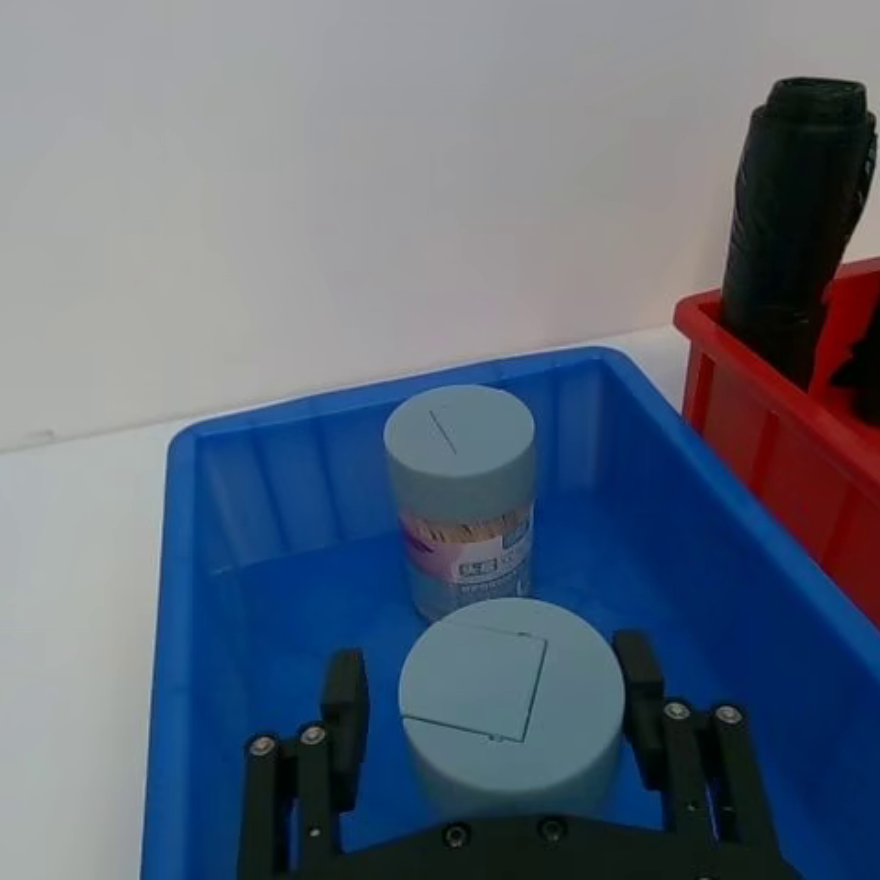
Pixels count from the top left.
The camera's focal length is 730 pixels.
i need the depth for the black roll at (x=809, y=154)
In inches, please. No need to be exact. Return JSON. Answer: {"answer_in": 10}
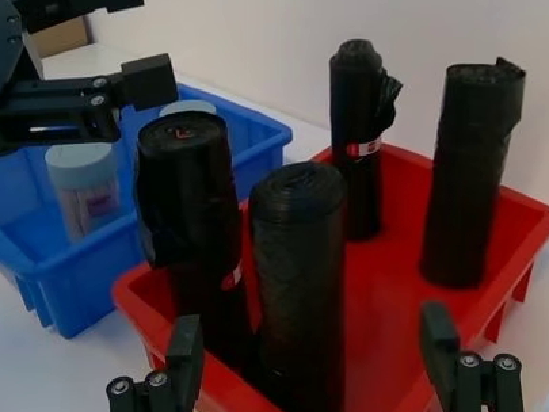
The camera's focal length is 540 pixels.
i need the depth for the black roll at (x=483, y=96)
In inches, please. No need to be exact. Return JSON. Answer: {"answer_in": 12}
